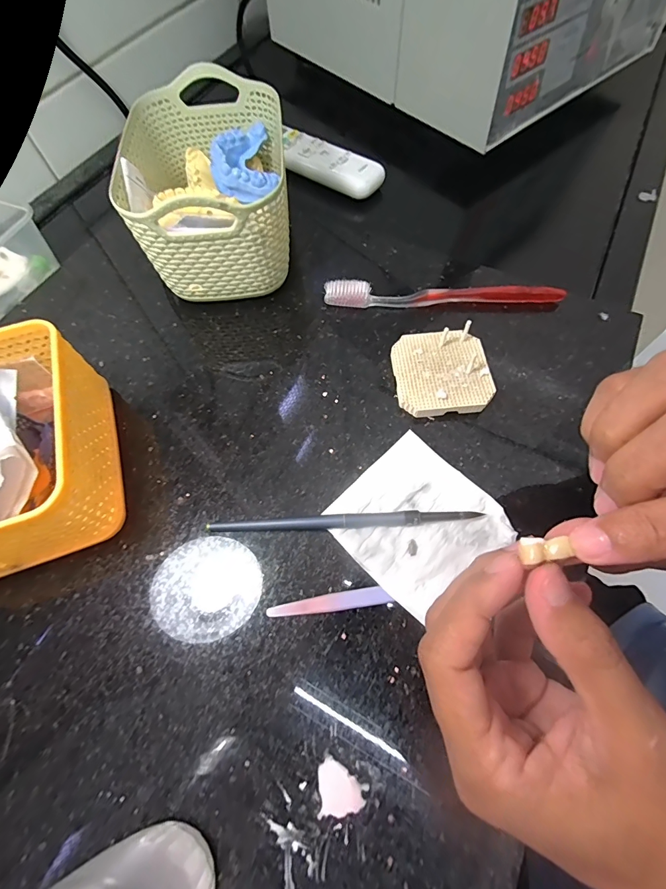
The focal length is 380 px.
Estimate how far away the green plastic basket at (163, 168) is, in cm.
30.9
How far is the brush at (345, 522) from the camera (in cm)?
23.2
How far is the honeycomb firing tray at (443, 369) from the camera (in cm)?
27.5
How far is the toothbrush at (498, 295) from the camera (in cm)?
30.5
